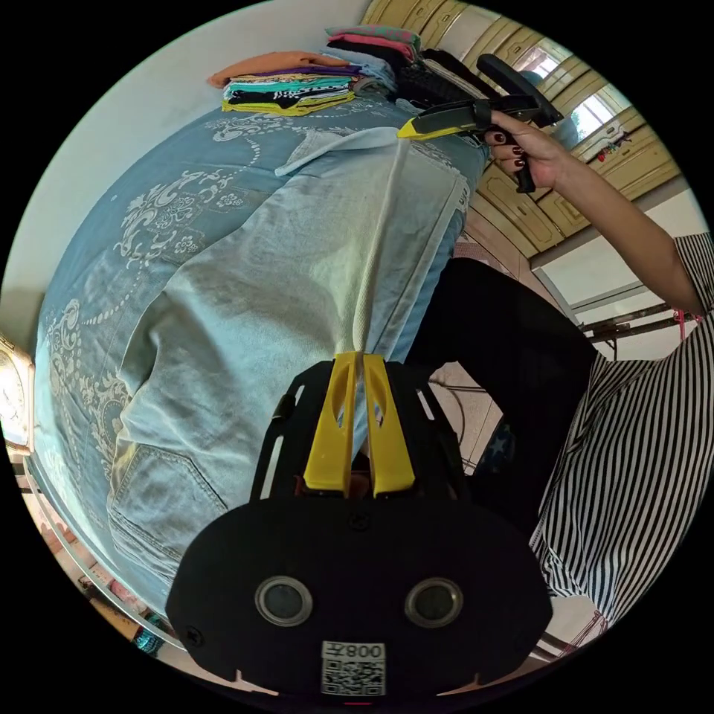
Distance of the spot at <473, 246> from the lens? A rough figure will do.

approx. 51 inches

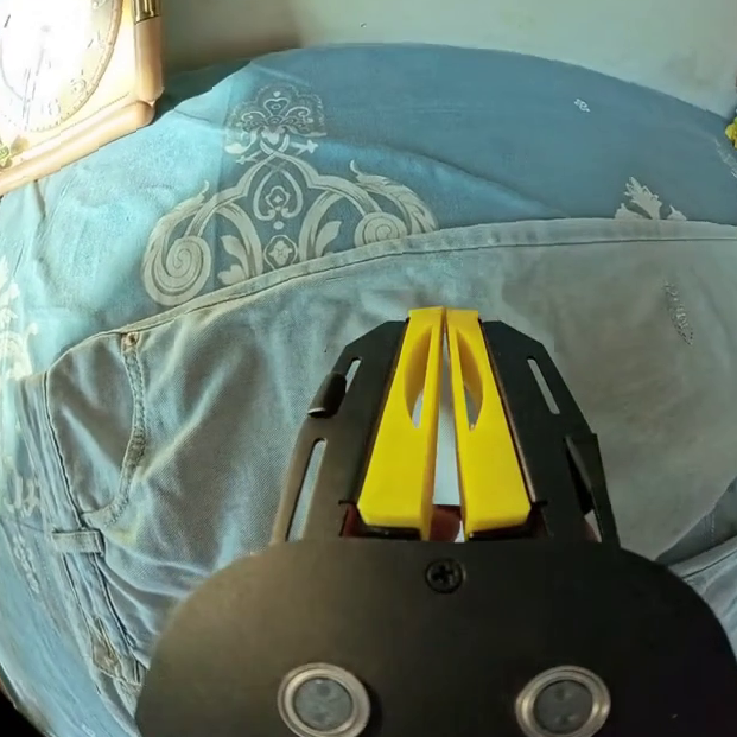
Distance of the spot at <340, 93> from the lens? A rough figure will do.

approx. 13 inches

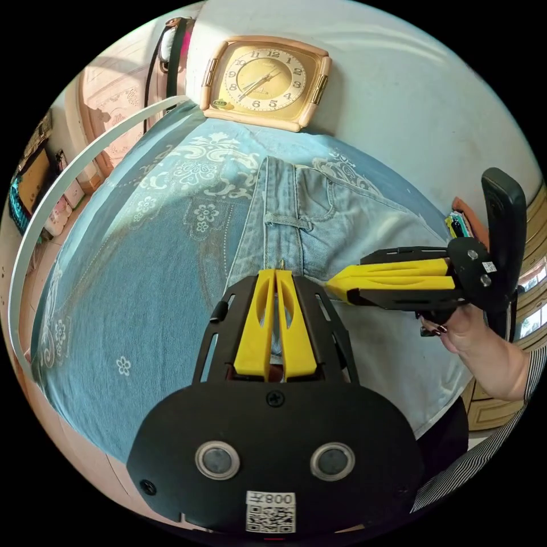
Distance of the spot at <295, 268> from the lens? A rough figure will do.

approx. 9 inches

